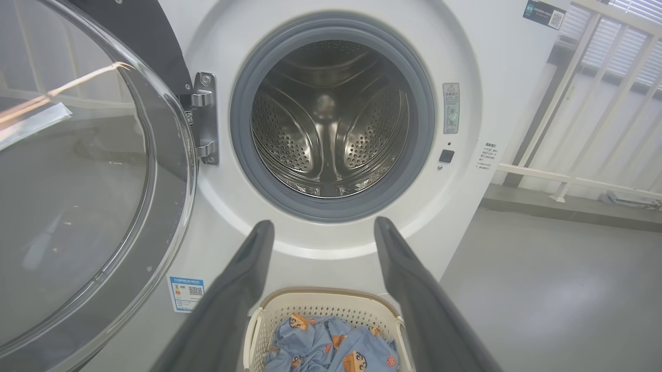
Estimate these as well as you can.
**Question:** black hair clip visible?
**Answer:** No

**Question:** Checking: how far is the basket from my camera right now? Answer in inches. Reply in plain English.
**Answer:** The basket lies at roughly 21.1 inches from the camera.

